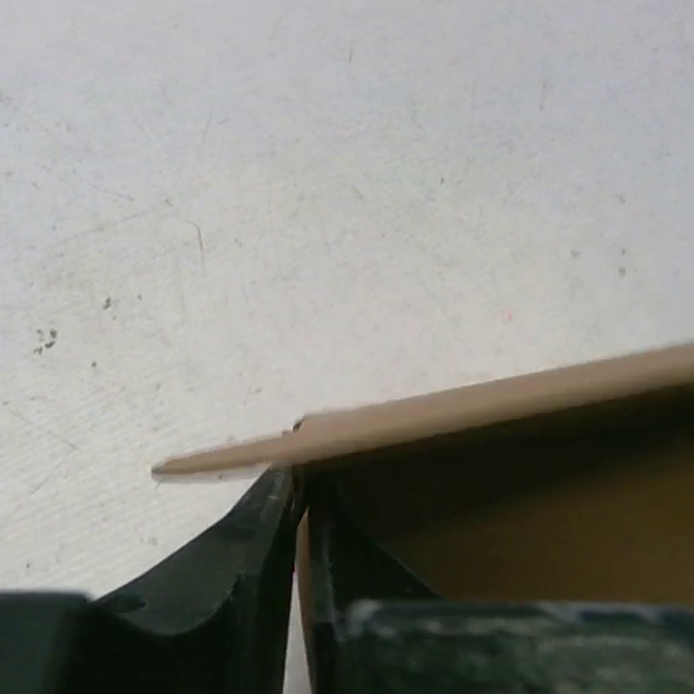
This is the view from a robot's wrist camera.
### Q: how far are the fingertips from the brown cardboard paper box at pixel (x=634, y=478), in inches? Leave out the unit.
3.9

